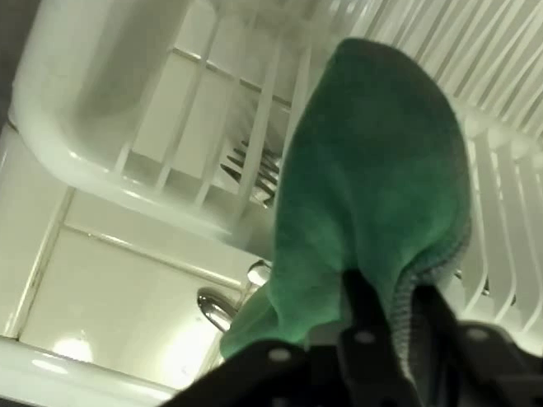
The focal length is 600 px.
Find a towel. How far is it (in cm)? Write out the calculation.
Position in the image: (375, 205)
Edge pixels: (278, 191), (459, 254)
Apparent size = sqrt((459 - 278)^2 + (254 - 191)^2) = 192 px
Real size: about 4.9 cm
Depth = focal length * real size / apparent size = 600 * 4.9 / 192 = 15.3 cm
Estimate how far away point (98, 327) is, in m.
0.361
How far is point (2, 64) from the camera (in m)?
1.130
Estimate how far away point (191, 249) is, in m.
0.346
